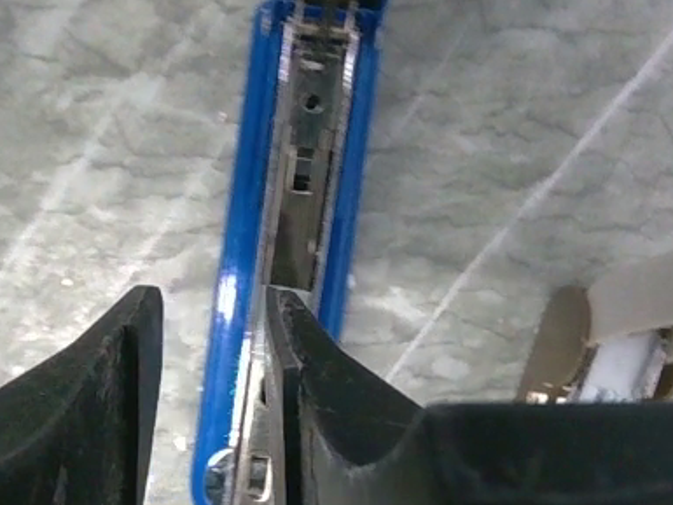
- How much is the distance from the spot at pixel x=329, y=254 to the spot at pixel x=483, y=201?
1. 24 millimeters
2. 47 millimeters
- 2
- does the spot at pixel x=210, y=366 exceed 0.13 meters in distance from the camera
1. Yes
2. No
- 1
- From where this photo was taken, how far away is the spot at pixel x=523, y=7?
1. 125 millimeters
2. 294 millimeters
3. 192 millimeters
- 3
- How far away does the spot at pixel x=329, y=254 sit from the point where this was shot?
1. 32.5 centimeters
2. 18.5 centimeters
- 2
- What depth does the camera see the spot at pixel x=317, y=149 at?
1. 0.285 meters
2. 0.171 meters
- 2
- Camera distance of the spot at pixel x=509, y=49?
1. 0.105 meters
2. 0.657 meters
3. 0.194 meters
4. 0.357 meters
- 3
